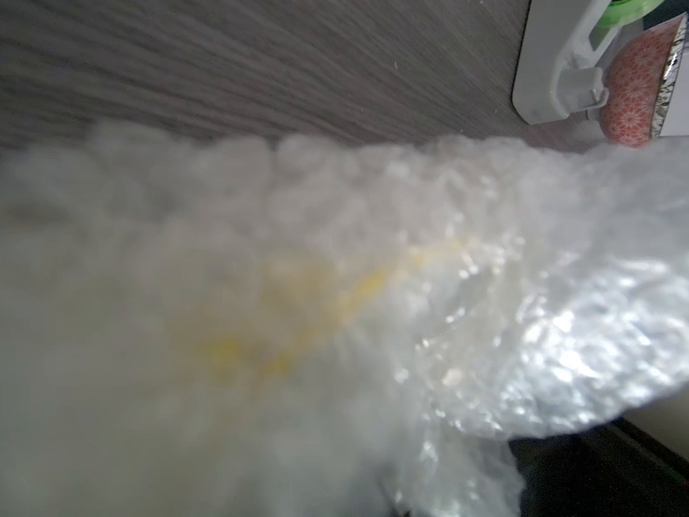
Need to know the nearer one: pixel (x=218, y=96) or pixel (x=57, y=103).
Pixel (x=57, y=103).
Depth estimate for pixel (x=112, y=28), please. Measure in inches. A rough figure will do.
2 inches.
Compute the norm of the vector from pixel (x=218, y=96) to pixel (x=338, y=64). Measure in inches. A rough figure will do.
2 inches.
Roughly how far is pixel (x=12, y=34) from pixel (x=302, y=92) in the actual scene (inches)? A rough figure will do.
3 inches.
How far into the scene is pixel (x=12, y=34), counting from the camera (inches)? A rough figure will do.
2 inches.
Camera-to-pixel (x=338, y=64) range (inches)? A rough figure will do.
4 inches.
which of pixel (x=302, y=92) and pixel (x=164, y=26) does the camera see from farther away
Pixel (x=302, y=92).
